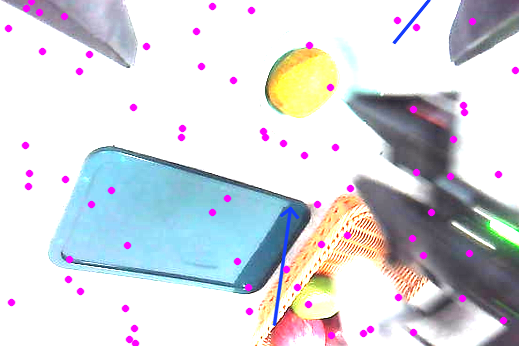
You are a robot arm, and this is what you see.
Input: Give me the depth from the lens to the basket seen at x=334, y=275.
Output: 0.608 m
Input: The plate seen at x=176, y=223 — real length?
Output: 0.270 m
